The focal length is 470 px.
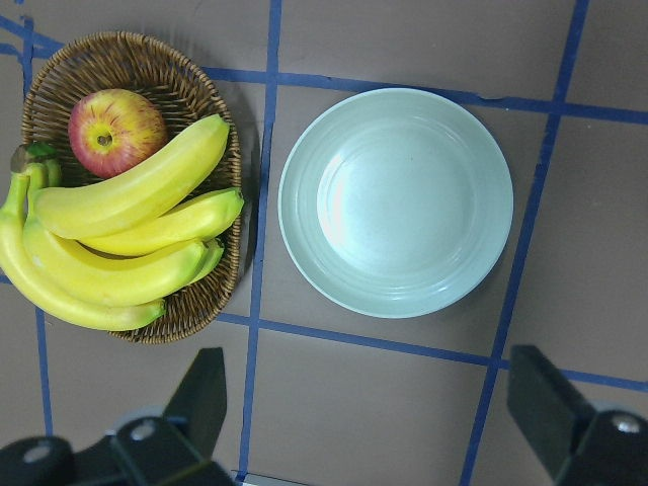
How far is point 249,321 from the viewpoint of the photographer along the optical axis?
0.477 metres

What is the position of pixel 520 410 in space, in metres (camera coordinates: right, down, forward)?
(0.054, 0.049, 0.136)

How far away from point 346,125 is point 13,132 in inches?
12.95

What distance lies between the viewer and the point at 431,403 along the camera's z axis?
474 mm

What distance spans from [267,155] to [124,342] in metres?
0.261

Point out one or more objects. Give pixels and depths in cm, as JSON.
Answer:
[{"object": "plate", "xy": [395, 203], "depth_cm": 41.5}]

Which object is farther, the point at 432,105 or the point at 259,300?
the point at 259,300

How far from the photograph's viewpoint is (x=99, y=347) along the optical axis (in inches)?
20.23

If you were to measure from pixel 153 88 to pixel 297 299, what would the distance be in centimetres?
23.3

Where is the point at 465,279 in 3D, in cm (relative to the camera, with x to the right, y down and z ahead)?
(11.6, 3.4, 41.1)

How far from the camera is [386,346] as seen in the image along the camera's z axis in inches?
18.24

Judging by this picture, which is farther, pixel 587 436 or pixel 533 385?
pixel 533 385

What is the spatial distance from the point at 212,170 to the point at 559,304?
327 mm

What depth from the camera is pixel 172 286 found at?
38.9 centimetres

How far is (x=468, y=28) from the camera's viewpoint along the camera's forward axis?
37.7cm

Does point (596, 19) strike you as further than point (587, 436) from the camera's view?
Yes

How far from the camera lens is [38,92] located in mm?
409

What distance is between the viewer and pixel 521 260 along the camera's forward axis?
16.57 inches
